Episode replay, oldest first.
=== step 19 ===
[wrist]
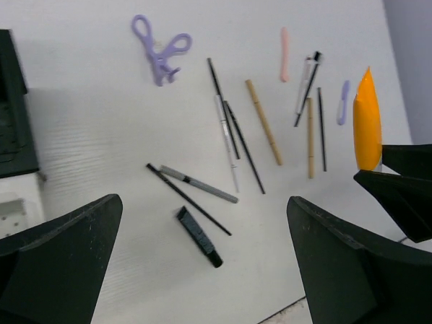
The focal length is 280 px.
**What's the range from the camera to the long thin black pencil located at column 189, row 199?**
Roughly 390 millimeters.

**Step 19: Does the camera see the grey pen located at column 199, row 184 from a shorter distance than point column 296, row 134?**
Yes.

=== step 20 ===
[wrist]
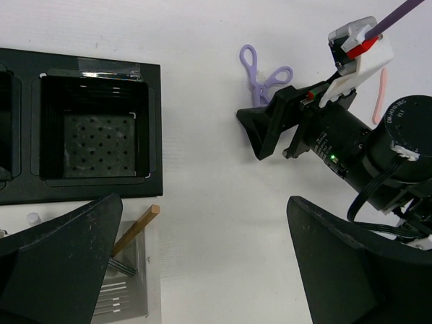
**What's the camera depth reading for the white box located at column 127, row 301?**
Roughly 240 millimeters.

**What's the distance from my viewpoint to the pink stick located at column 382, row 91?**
Roughly 491 millimeters.

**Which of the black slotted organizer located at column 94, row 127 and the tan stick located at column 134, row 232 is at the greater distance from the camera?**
The black slotted organizer.

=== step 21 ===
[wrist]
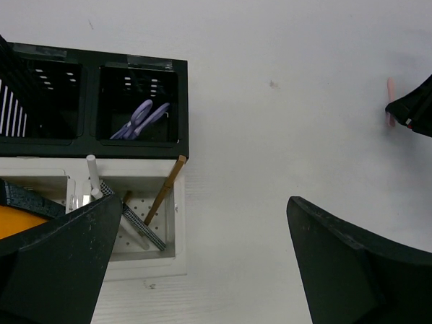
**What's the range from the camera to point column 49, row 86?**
Roughly 304 millimeters.

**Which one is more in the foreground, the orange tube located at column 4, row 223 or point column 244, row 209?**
The orange tube located at column 4, row 223.

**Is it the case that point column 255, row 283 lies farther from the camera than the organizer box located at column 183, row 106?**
Yes.

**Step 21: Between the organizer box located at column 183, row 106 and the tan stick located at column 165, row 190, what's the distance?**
Roughly 86 millimeters.

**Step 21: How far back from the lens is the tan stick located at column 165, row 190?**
Roughly 269 millimeters.

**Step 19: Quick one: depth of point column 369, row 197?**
Roughly 589 millimeters.

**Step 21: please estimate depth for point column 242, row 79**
Roughly 454 millimeters.

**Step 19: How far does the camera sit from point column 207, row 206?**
Roughly 405 millimeters.

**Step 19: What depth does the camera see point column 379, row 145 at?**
Roughly 243 millimeters.

